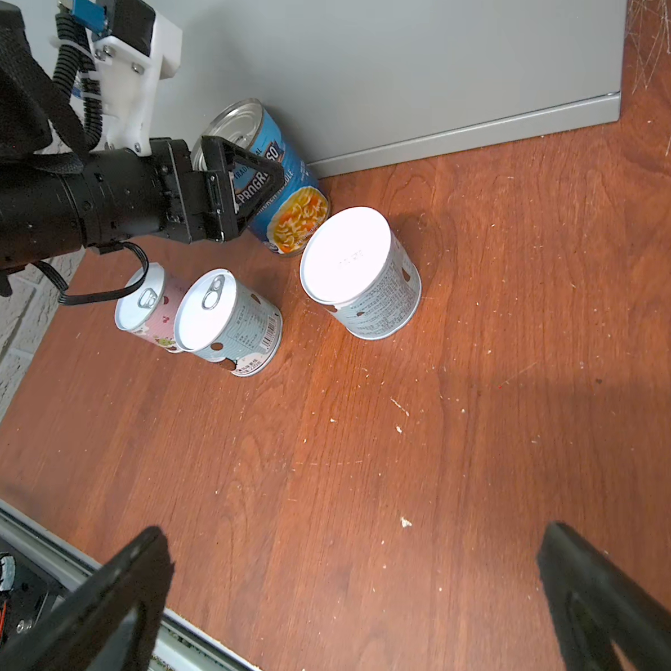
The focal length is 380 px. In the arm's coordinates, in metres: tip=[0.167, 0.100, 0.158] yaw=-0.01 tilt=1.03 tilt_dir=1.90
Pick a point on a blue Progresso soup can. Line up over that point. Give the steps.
Blue Progresso soup can: at (297, 215)
Going straight down, the gripper lands at: (480, 541)
Gap right in the image ≈ -0.123 m
Gap up in the image ≈ 0.257 m
Image right, in the arm's axes = (cos(yaw), sin(yaw)) = (cos(-0.01), sin(-0.01)) = (1.000, -0.010)
Image up, in the arm's axes = (-sin(yaw), cos(yaw)) = (0.010, 1.000)
Move = gap right × image right + gap up × image up = -0.123 × (1.000, -0.010) + 0.257 × (0.010, 1.000) = (-0.120, 0.258) m
Target = tip + move = (0.167, 0.100) + (-0.120, 0.258) = (0.047, 0.358) m
Distance to move = √((-0.120)² + 0.258²) = 0.285 m
Lined up to begin with (within 0.02 m)? 0.285 ≥ 0.02, so no
